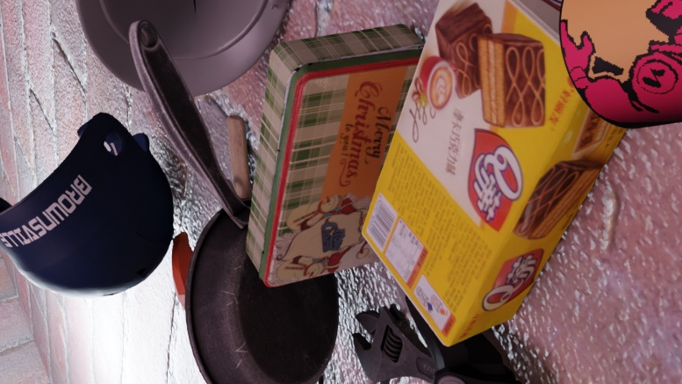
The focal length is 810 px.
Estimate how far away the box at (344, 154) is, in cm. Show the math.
Edge pixels: (347, 31), (312, 278)
Actual size ≈ 18.3 cm
Size in pixels = √((347 - 312)² + (278 - 31)²) = 249 px
Depth = focal length · actual size / size in pixels = 810 · 18.3 / 249 = 59.5 cm
